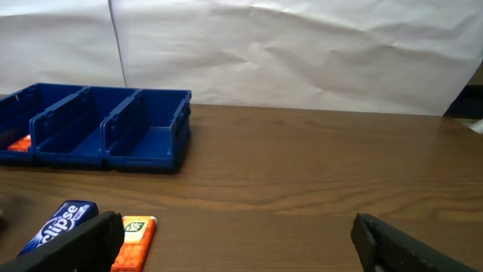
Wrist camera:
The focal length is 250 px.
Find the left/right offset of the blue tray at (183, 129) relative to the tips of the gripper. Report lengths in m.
left 0.11 m

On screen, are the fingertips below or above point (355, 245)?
above

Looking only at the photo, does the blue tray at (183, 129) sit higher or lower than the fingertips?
higher

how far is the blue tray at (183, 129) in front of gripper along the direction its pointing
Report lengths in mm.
269 mm

